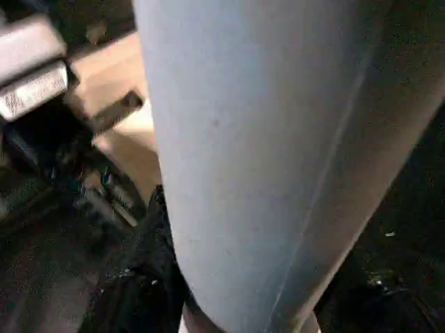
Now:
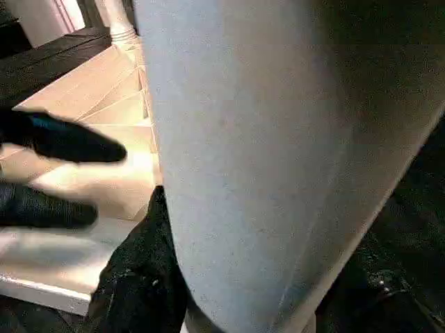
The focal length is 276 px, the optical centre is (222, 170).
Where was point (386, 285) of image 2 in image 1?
on the gripper
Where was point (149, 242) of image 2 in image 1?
on the gripper
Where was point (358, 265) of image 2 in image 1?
on the gripper
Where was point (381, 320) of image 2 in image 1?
on the gripper
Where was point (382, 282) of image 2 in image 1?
on the gripper
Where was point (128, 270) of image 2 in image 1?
on the gripper
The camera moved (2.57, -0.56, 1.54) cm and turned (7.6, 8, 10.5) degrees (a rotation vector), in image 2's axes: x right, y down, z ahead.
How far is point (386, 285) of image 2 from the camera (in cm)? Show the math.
Match in image 1: it moves with the camera, so can't triangulate
Estimated depth ≈ 6.5 cm
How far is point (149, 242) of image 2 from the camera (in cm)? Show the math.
Match in image 1: it moves with the camera, so can't triangulate
Estimated depth ≈ 7.3 cm
